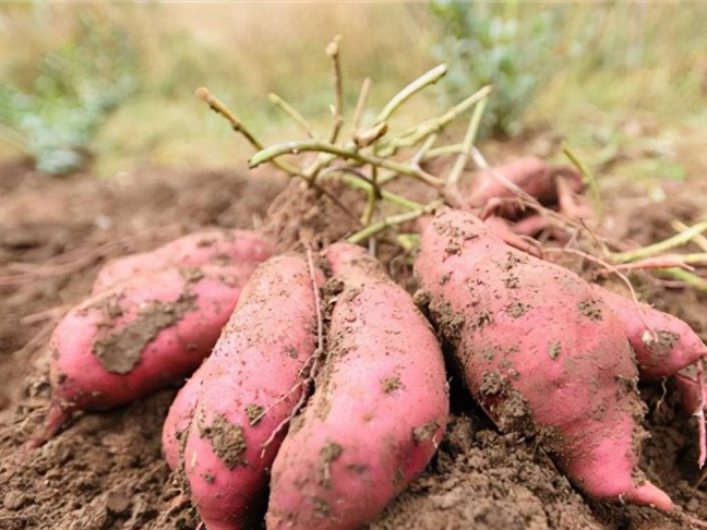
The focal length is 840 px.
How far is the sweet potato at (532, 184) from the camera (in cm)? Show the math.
Edge pixels: (469, 206), (575, 170)
Actual span ≈ 8.0 cm
Span in pixels = √((575 - 469)² + (206 - 170)²) = 112 px
Depth = focal length · actual span / span in pixels = 840 · 8.0 / 112 = 60.0 cm
